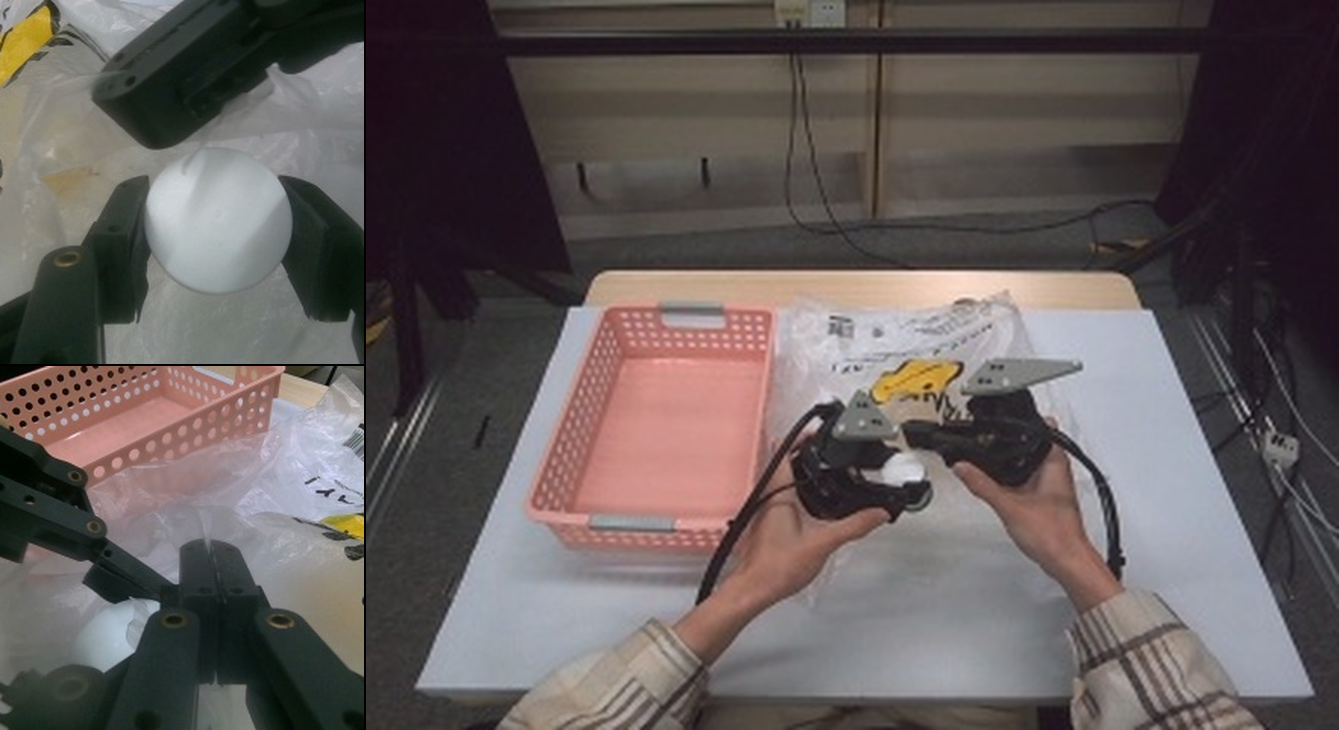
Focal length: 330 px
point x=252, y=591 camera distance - 8 cm
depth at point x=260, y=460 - 29 cm
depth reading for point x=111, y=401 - 42 cm
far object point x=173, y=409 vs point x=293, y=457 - point x=173, y=409
